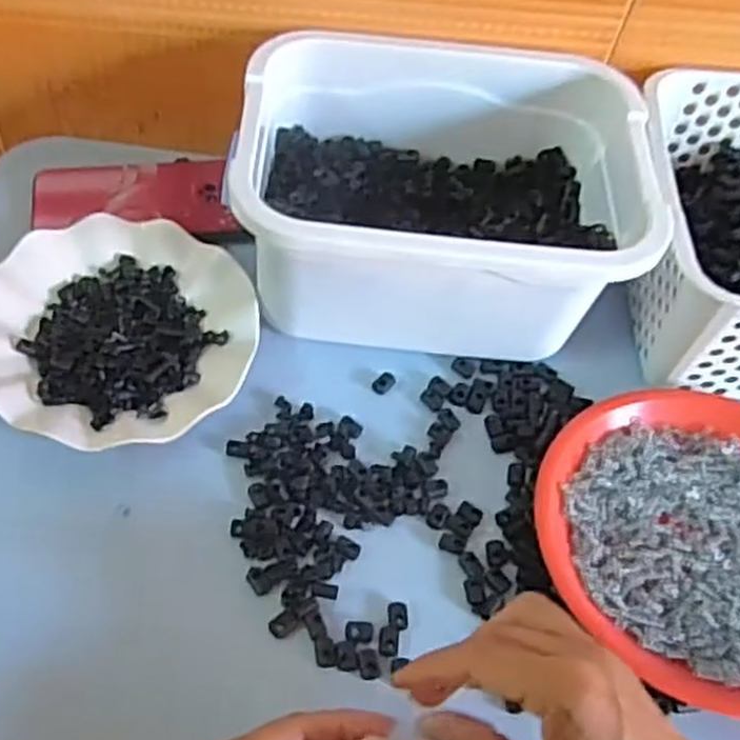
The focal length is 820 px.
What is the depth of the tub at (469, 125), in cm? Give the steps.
Endpoints: (225, 198), (665, 198)
Real size ≈ 29.5 cm
Size in pixels = 665 - 225 = 440 px
Depth = focal length × real size / size in pixels = 820 × 29.5 / 440 = 55.0 cm
